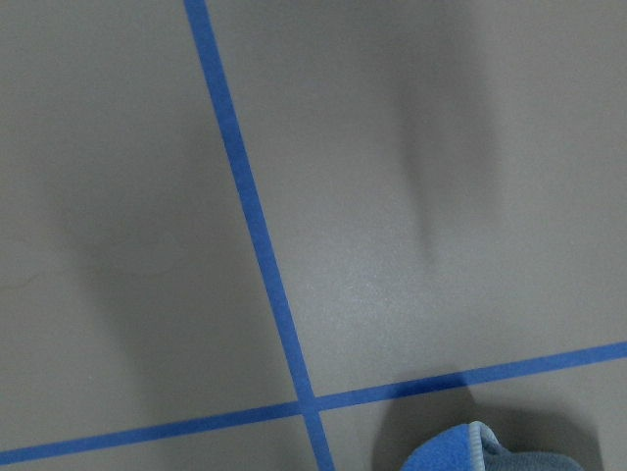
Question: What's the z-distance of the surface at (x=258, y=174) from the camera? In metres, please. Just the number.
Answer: 0.237

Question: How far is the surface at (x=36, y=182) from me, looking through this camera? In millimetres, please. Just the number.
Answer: 245

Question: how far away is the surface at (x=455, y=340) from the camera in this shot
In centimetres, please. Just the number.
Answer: 25.6

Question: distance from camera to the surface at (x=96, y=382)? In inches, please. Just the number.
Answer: 10.9

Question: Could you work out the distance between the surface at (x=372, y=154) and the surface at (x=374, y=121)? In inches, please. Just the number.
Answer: 0.6

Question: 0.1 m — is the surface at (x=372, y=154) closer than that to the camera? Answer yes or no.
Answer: no

